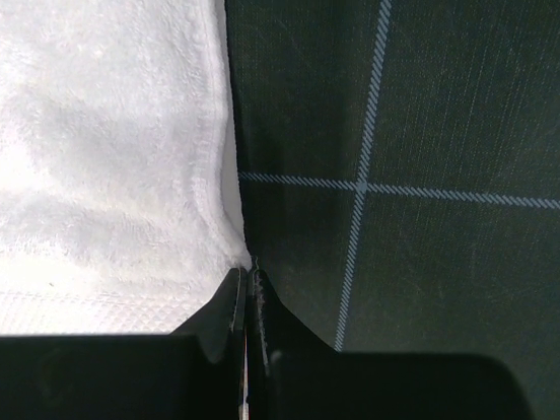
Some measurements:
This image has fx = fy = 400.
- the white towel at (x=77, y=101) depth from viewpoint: 13.7 cm
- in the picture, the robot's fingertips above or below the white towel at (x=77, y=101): Below
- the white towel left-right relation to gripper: Left
